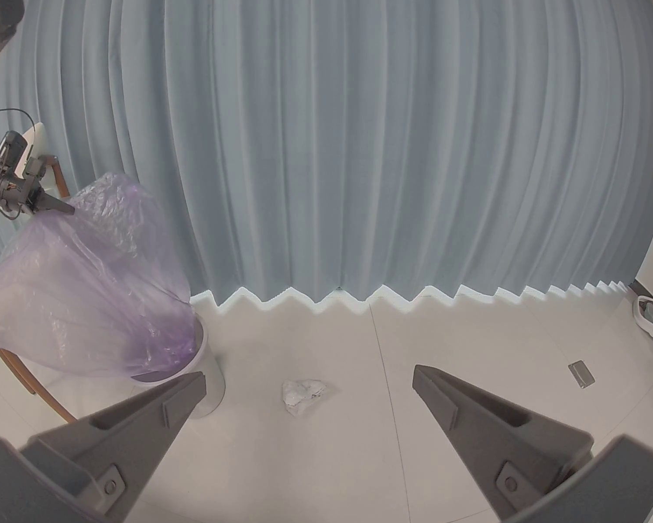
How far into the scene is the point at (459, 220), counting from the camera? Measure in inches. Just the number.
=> 29.5
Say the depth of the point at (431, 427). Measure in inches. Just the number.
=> 19.1
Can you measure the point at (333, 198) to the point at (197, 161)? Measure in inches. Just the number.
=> 17.7
